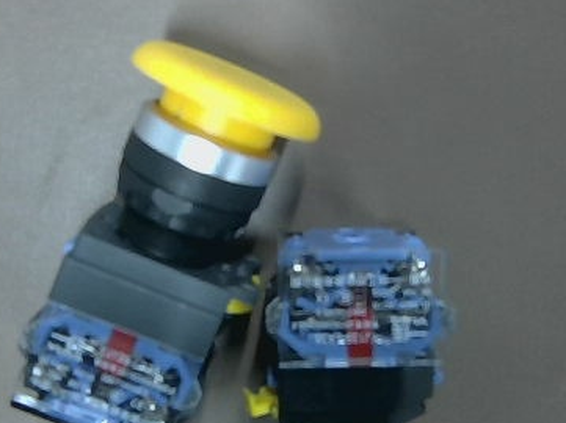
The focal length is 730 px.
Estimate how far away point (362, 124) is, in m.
0.173
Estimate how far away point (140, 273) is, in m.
0.151
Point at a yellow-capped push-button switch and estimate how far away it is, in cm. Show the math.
Location: (212, 97)
Edge pixels: (135, 65), (313, 140)
Span in pixels = √((313 - 135)² + (140 - 65)²) = 193 px
True span ≈ 4.0 cm
Distance from the camera = focal length · true span / span in pixels = 730 · 4.0 / 193 = 15.1 cm
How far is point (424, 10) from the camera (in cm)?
16.8
